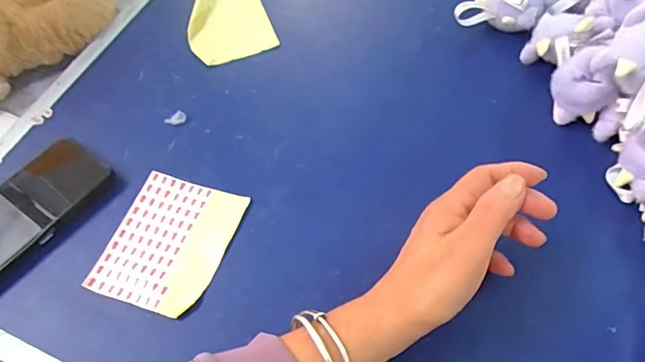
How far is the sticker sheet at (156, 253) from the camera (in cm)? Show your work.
Edge pixels: (196, 184), (134, 306)
True size ≈ 11.8 cm
Size in pixels = √((196 − 134)² + (306 − 184)²) = 137 px
Focal length ≈ 470 px
Distance from the camera = focal length × true size / size in pixels = 470 × 11.8 / 137 = 40.5 cm
